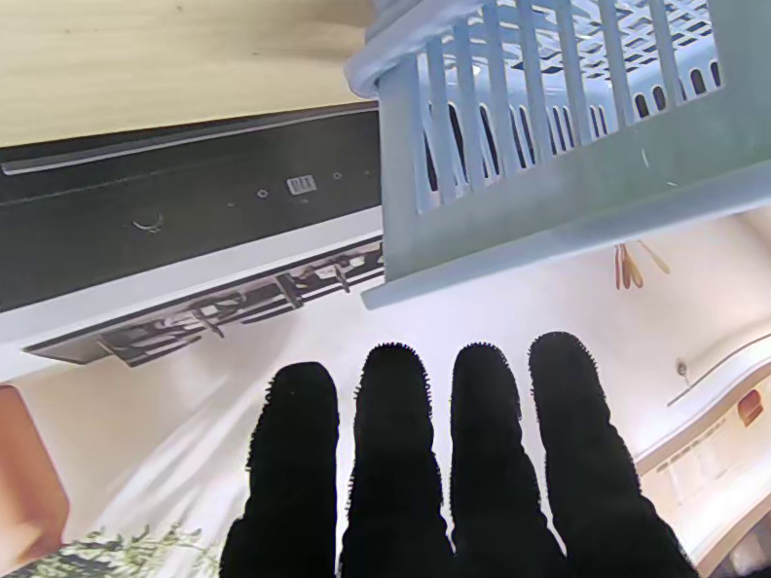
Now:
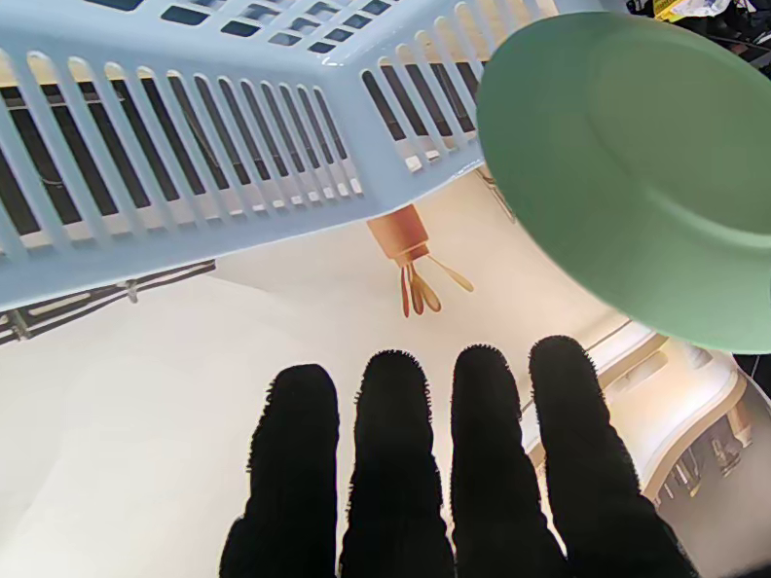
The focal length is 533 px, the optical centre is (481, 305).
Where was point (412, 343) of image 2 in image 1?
[616, 316]
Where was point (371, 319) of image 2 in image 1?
[588, 293]
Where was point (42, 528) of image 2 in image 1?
hidden
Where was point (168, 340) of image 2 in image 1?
[458, 292]
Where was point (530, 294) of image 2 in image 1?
[716, 286]
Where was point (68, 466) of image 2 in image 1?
hidden
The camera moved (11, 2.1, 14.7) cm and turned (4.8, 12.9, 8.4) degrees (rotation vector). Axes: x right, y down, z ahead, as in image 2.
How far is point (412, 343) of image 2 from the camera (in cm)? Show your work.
In image 1: (616, 316)
Lens distortion: small
Corrected for the turn = (616, 316) rotated by (-4.8, -12.9, -8.4) degrees = (497, 349)
Shift in x = 497 - 412 = 85 px
Pixels from centre = 497 - 481 = 16 px
Depth = (focal length * move right - pixels from centre * move ahead) / shift = (533 * 11 - 16 * 14.7) / 85 = (5863 - 235.2) / 85 = 5627.8 / 85 = 66.2 cm
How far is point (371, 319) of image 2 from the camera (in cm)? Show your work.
In image 1: (588, 293)
Lens distortion: small
Corrected for the turn = (588, 293) rotated by (-4.8, -12.9, -8.4) degrees = (467, 331)
Shift in x = 467 - 371 = 96 px
Pixels from centre = 467 - 481 = -14 px
Depth = (focal length * move right - pixels from centre * move ahead) / shift = (533 * 11 - (-14) * 14.7) / 96 = (5863 - (-205.8)) / 96 = 6068.8 / 96 = 63.2 cm
